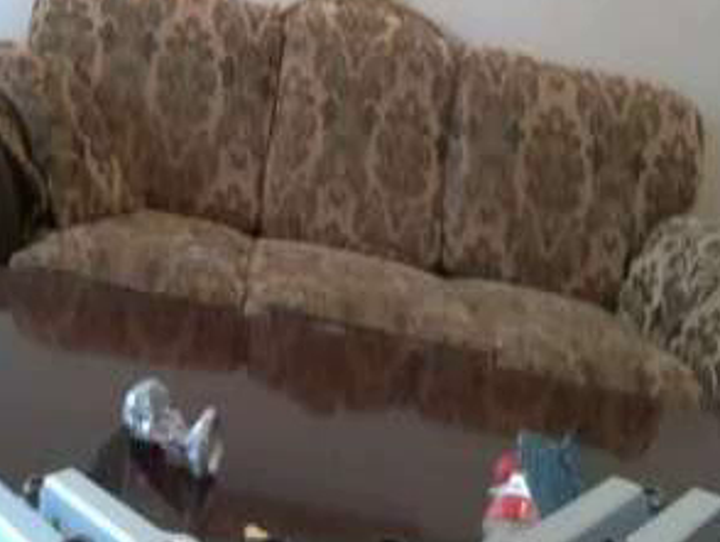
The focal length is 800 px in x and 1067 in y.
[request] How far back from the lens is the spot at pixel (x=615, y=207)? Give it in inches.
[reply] Around 96.4 inches.
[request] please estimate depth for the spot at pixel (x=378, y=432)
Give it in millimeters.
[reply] Its depth is about 1083 millimeters.
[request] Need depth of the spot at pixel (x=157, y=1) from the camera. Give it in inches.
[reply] Somewhere near 91.0 inches.
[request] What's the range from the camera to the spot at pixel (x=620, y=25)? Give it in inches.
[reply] Close to 107.7 inches.
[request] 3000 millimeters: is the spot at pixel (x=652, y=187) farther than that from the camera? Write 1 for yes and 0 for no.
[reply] 0
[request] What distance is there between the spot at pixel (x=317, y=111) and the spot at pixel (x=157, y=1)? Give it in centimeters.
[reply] About 54.1 centimeters, straight-line.
